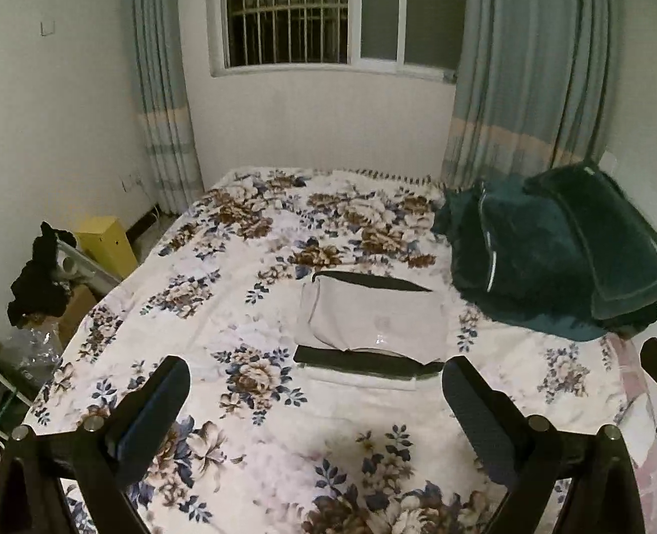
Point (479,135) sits 47.5 in from the camera.
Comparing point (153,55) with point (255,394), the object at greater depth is point (153,55).
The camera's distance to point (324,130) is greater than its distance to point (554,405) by 35.6 in.
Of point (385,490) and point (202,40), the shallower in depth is point (385,490).
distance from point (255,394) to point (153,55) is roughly 67.2 in
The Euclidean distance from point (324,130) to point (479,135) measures 30.6 in.
